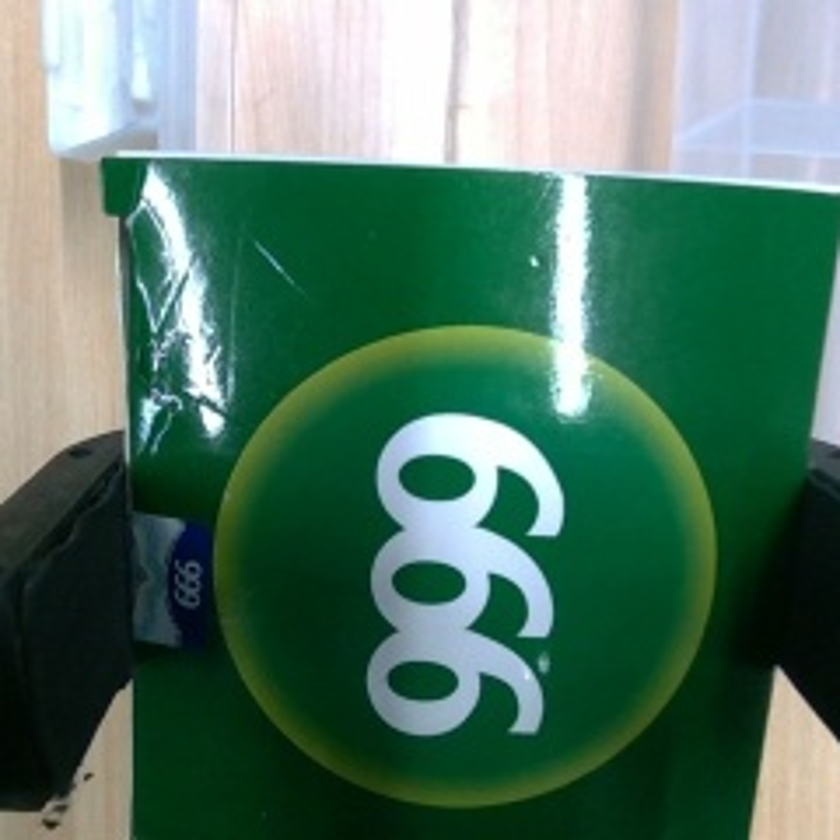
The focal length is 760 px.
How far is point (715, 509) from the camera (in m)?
0.081
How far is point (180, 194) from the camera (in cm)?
7.6
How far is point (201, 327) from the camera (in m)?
0.079
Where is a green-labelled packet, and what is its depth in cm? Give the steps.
Position in the image: (474, 362)
Edges: (134, 498), (792, 498)
Apparent span = 792 - 134 = 658 px
True span ≈ 7.1 cm
Distance from the camera = focal length * true span / apparent span = 760 * 7.1 / 658 = 8.2 cm
